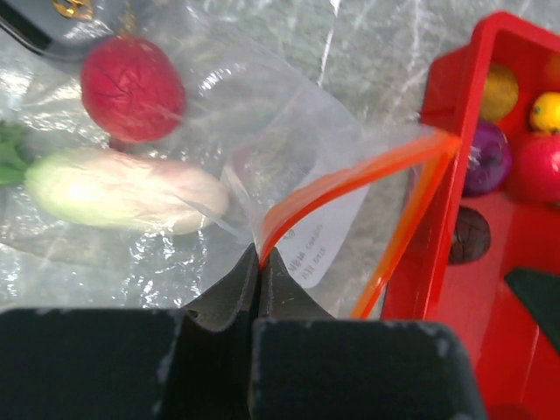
how far away is pixel x=495, y=240 from the camera in this shot
Give it in inches. Answer: Roughly 15.8 inches
Which is closer to where the photo was taken from, the red fruit located at x=134, y=87 or the red tray located at x=449, y=177? Answer: The red fruit
How far is pixel x=336, y=303 from where the picture was taken, in inches? Answer: Roughly 13.8 inches
i need the depth for the white vegetable located at x=123, y=187
Give it in inches. Answer: Roughly 9.4 inches
Checking: how far is pixel x=262, y=103 from my camera right now, in inches? Answer: Roughly 11.7 inches
